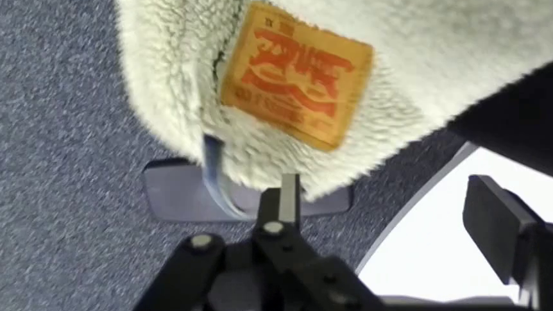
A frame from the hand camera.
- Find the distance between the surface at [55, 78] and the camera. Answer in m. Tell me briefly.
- Approximately 1.31 m.
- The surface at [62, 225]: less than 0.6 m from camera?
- no
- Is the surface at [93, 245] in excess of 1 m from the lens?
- yes
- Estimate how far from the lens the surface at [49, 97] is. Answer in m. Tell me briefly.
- Somewhere near 1.34 m.
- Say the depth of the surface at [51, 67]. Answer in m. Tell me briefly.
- The surface at [51, 67] sits about 1.30 m away.
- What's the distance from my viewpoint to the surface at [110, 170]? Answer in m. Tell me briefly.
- Looks like 1.38 m.
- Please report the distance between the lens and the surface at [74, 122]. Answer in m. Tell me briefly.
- 1.35 m from the camera.
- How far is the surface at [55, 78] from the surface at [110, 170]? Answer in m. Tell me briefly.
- About 0.31 m apart.
